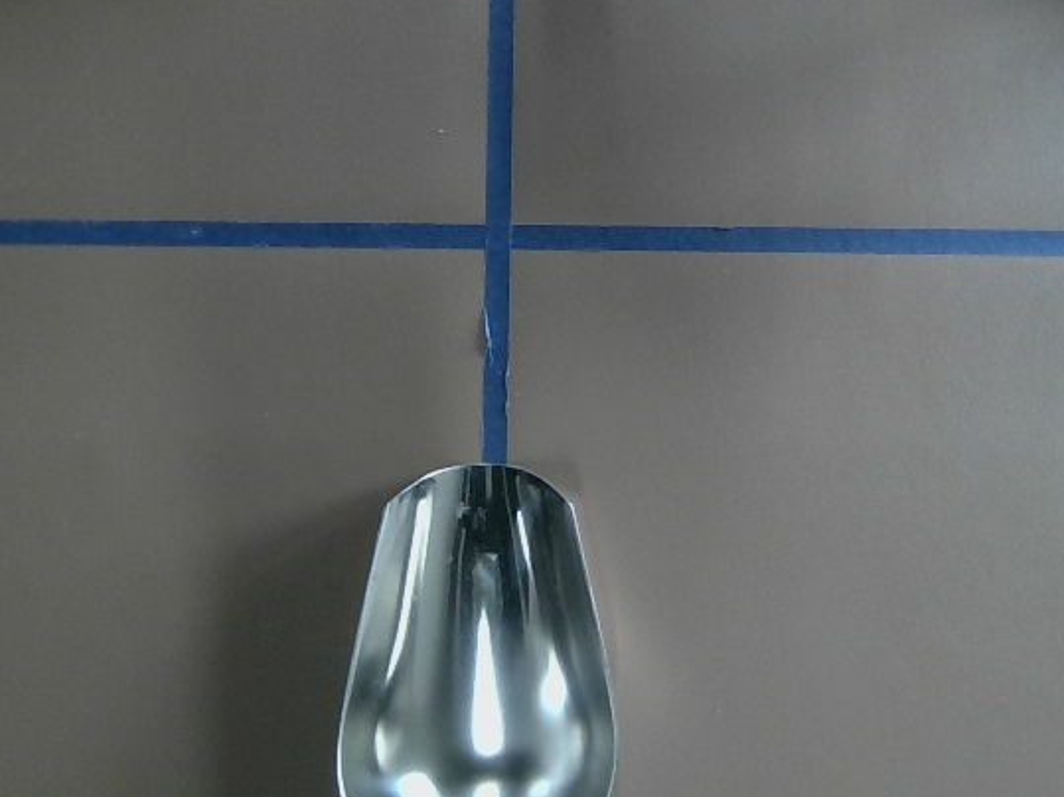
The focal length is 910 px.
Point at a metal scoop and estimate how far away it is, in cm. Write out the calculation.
Pixel: (474, 744)
Endpoints: (354, 658), (605, 658)
Span in pixels = 605 - 354 = 251 px
Physical span ≈ 9.1 cm
Distance from the camera = focal length · physical span / span in pixels = 910 · 9.1 / 251 = 33.0 cm
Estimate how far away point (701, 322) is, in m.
0.361
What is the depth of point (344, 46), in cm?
35.9
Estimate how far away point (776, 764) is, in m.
0.359
